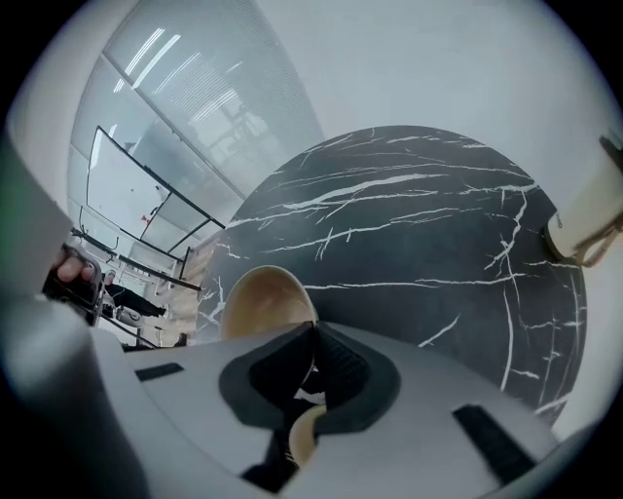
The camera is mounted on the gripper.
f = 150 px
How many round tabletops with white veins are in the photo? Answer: There is one round tabletop with white veins.
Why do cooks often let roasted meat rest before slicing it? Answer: Resting helps the meat hold on to more of its juices when it is cut.
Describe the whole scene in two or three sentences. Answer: A gripper with dark jaws is positioned over a round black table with white marble-like veins, next to a tan cup-shaped object. A cream-coloured container with a loop stands near the right edge of the table. On the left are large glass panels, dark metal frames and part of a person's hand.
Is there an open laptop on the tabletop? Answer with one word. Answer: No
depth check: point 441,277 vs the black marble table located at 420,224, which is farther Answer: The black marble table located at 420,224.
does point 299,271 sit closer to the lens than point 326,127 does
True or false? Answer: True.
